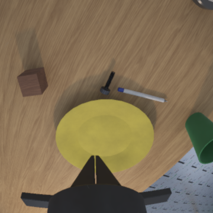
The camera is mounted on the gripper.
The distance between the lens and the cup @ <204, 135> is 27.2 cm.
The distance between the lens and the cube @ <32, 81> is 27.1 cm.
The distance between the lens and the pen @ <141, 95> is 31.5 cm.
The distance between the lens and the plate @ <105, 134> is 37.2 cm.
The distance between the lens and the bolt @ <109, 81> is 29.8 cm.
